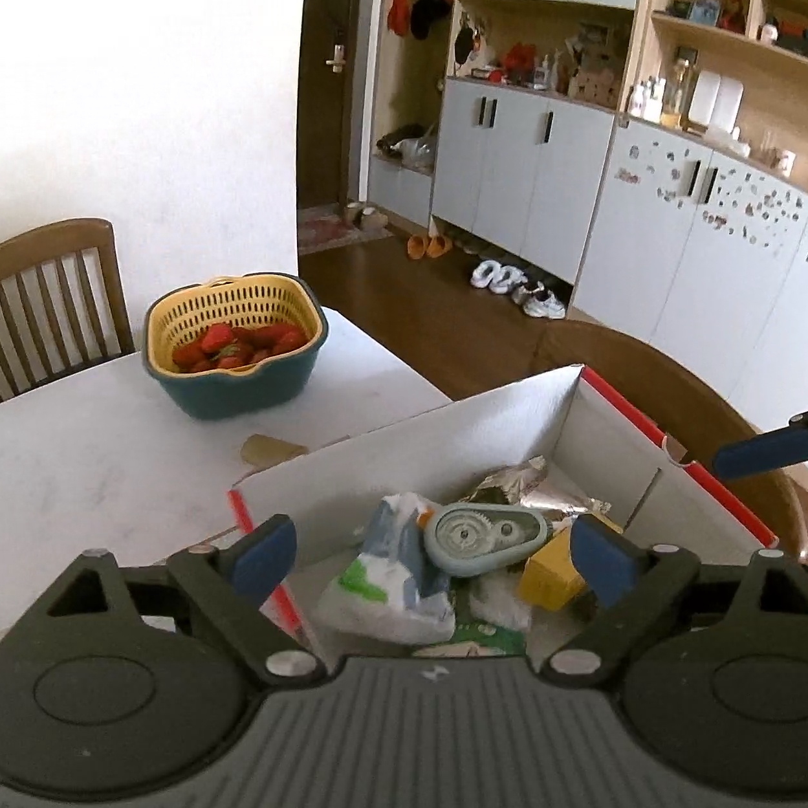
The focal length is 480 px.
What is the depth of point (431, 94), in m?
2.42
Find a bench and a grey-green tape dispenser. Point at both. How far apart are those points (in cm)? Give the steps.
Bench: at (52, 466), depth ≈ 35.0 cm
Grey-green tape dispenser: at (485, 539), depth ≈ 30.3 cm
Gap across the image ≈ 40.1 cm
Depth gap = 35.0 − 30.3 = 4.7 cm
Distance = √(gap across the image² + depth gap²) = √(40.1² + 4.7²) = 40.4 cm
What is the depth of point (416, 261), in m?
2.49
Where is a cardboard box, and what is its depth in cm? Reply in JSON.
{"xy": [414, 427], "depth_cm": 30.6}
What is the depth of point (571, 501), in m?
0.35
